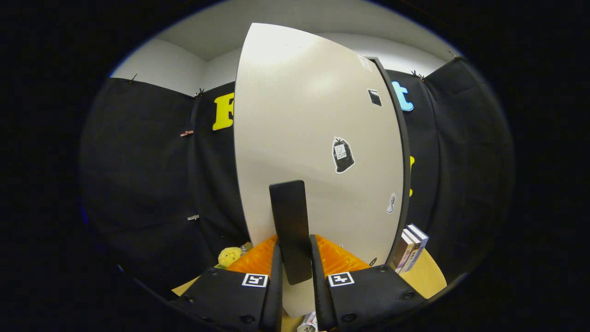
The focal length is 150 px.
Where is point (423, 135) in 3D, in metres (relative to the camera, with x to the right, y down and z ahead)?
(0.777, -0.261, 0.672)

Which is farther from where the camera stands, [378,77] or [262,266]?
[378,77]

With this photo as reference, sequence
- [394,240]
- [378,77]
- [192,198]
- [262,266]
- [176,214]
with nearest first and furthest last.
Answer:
1. [262,266]
2. [378,77]
3. [394,240]
4. [176,214]
5. [192,198]

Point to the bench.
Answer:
(426, 274)

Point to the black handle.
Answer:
[290, 230]

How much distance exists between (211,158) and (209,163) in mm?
38

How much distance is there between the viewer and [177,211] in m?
0.69

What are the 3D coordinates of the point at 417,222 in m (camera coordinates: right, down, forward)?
(0.813, 0.397, 0.741)

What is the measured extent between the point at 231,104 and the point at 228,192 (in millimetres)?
650

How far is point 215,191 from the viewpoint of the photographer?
2.829 ft

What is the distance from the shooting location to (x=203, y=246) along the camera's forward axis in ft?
2.60

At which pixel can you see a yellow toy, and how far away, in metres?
(229,256), 0.570 metres

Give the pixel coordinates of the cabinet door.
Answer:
[318,152]

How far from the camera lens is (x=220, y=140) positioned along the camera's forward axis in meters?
0.84

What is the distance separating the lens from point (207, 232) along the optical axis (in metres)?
0.85

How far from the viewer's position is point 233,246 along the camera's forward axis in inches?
35.68

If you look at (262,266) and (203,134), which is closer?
(262,266)

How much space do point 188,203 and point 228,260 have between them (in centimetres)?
51.9

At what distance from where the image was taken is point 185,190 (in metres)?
0.79

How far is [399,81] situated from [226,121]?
1198 mm

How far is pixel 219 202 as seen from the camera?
86.7cm
